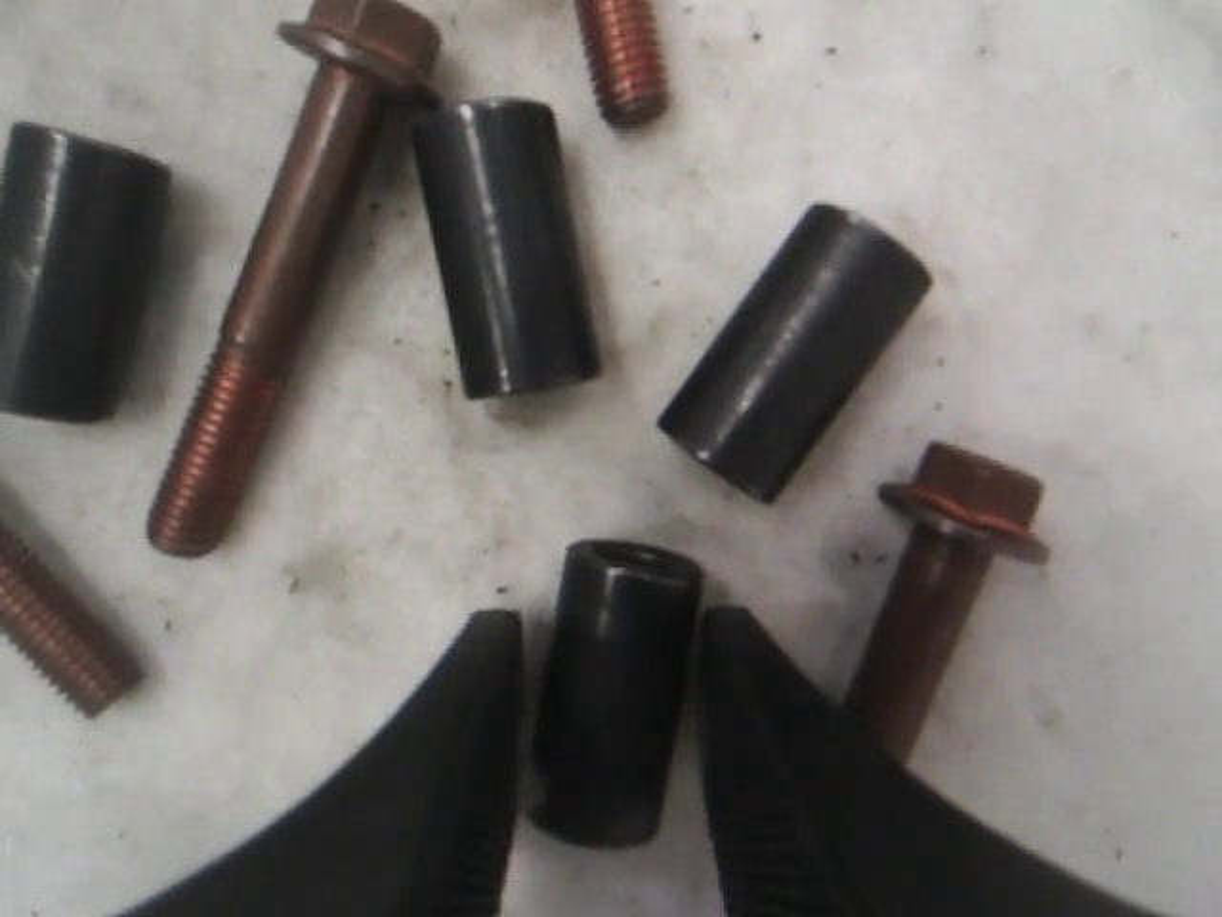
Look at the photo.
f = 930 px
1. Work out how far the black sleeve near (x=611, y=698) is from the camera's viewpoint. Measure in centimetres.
11.0 centimetres
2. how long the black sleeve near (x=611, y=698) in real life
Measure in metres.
0.036 metres
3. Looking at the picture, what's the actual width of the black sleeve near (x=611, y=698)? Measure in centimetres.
1.7 centimetres
